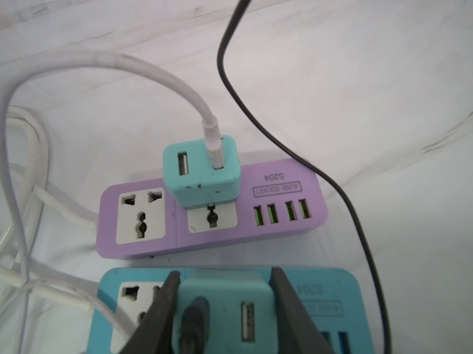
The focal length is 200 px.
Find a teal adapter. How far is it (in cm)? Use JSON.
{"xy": [198, 186], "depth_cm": 10.2}
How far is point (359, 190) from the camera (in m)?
0.166
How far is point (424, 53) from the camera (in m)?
0.219
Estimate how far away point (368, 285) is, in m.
0.141
